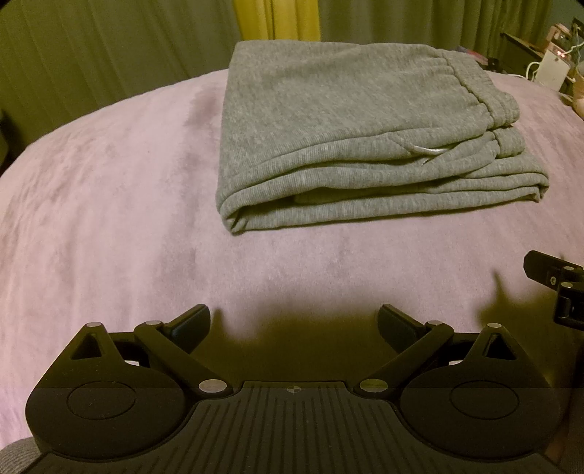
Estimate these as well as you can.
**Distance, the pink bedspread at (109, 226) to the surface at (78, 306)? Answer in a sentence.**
Measured point to point, the pink bedspread at (109, 226) and the surface at (78, 306) are 8.6 centimetres apart.

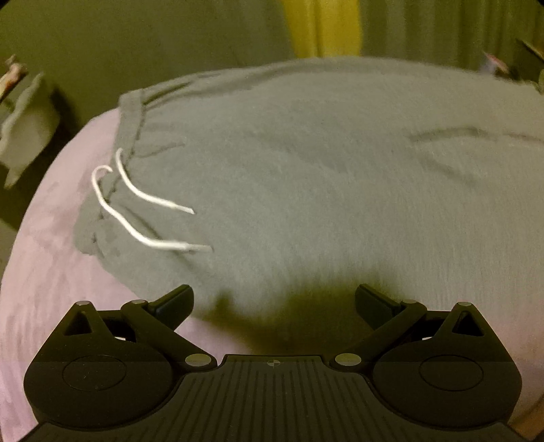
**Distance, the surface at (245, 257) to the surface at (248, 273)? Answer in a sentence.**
Measured point to point, the surface at (245, 257) and the surface at (248, 273) are 1.3 centimetres apart.

